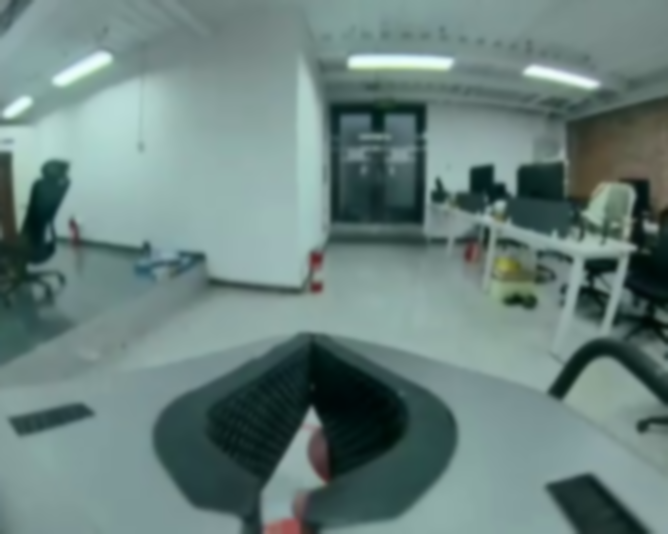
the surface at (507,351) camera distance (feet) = 5.0
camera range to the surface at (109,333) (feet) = 4.4
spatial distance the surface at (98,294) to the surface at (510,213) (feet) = 11.0
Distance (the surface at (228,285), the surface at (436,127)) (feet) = 13.3
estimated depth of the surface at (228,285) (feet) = 8.3
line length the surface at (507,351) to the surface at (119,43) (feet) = 15.4
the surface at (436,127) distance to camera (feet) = 12.2
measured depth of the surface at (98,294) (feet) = 5.0
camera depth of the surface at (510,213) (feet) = 6.0
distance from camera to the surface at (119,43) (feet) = 5.0
